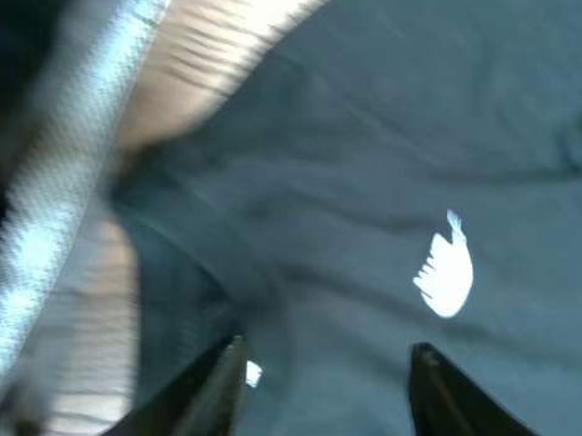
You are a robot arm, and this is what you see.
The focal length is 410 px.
Taken left-right from the claw, the grey garment at pixel [472, 101] is located 7 cm right.
Along the tool axis, the grey garment at pixel [472, 101] sits beyond the tool tip by 12 cm.
In the wrist camera frame, the gripper points at the grey garment at pixel [472, 101] by going up.
